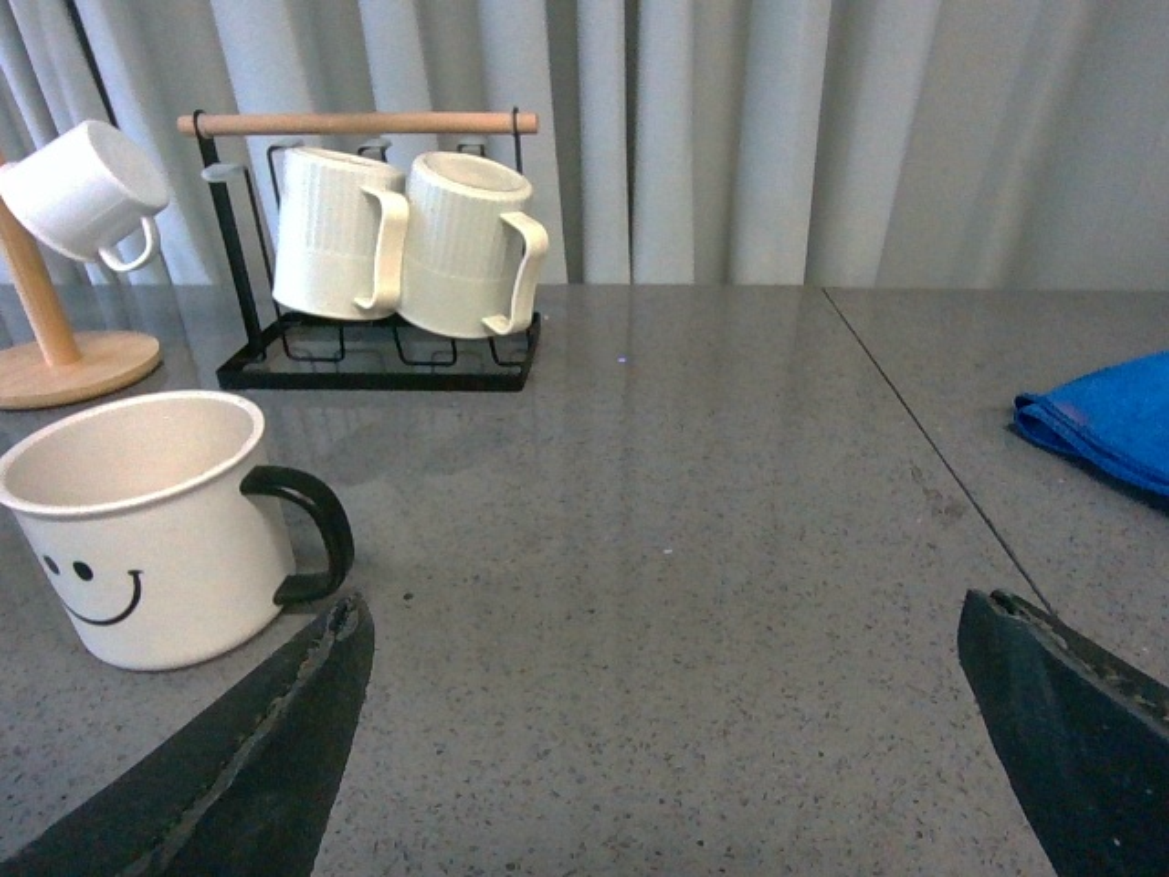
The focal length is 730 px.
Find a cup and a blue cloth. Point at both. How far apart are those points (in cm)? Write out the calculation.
Cup: pixel (139, 497), depth ≈ 25.0 cm
Blue cloth: pixel (1105, 419), depth ≈ 42.4 cm
Difference in the image plane ≈ 46.2 cm
Depth difference = 42.4 - 25.0 = 17.4 cm
Distance = √(difference in the image plane² + depth difference²) = √(46.2² + 17.4²) = 49.4 cm
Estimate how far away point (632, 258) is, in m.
0.74
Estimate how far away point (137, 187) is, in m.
0.48
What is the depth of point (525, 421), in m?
0.48
